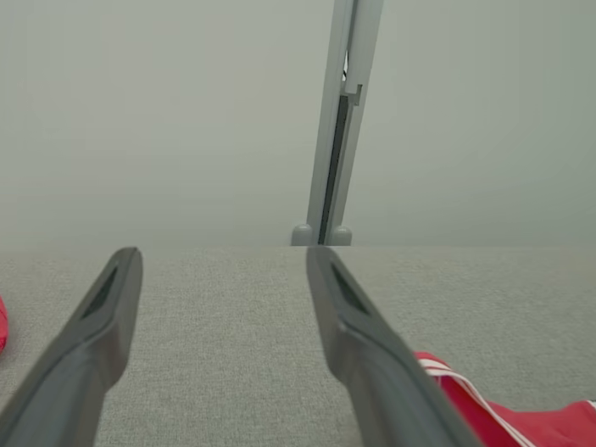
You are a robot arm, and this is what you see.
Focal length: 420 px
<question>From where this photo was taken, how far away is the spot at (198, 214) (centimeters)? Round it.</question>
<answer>about 76 cm</answer>
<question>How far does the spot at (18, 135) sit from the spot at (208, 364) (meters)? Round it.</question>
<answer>about 0.58 m</answer>
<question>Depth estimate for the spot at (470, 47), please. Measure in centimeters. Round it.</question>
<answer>about 71 cm</answer>
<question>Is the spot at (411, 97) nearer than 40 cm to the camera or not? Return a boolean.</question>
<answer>false</answer>
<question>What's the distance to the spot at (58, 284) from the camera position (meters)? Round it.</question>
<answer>about 0.36 m</answer>
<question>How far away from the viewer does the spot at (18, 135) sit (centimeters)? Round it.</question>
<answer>about 63 cm</answer>
